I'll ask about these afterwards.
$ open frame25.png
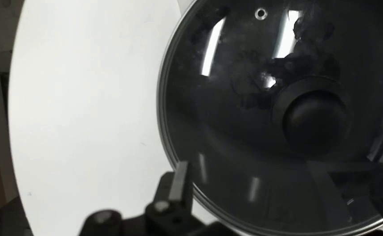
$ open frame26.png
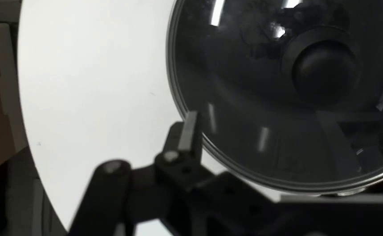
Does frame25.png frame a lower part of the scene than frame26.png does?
No.

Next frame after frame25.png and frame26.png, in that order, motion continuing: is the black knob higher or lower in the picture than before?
Higher.

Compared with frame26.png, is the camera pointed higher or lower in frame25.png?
Higher.

